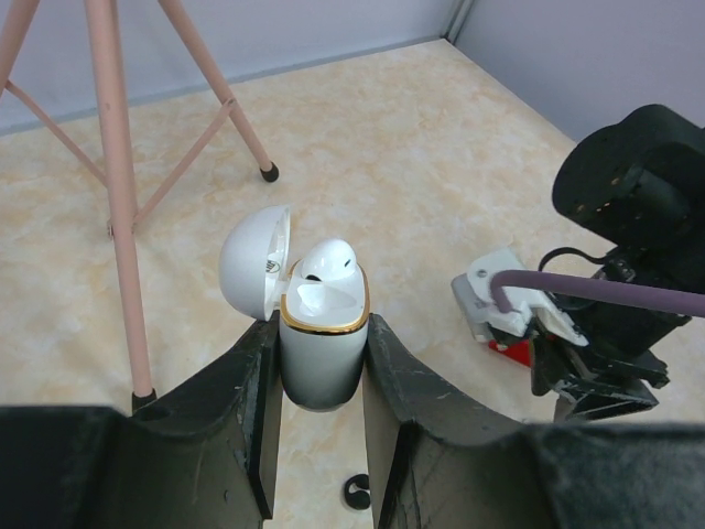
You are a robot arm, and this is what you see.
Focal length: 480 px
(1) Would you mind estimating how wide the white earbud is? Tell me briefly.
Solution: The breadth of the white earbud is about 13 millimetres.
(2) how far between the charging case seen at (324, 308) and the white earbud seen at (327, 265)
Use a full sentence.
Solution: The white earbud seen at (327, 265) lies at a distance from the charging case seen at (324, 308) of about 12 millimetres.
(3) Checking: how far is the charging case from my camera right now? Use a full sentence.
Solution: By my estimate, the charging case is 112 millimetres from the camera.
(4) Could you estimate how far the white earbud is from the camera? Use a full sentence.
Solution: The distance between the lens and the white earbud is 118 millimetres.
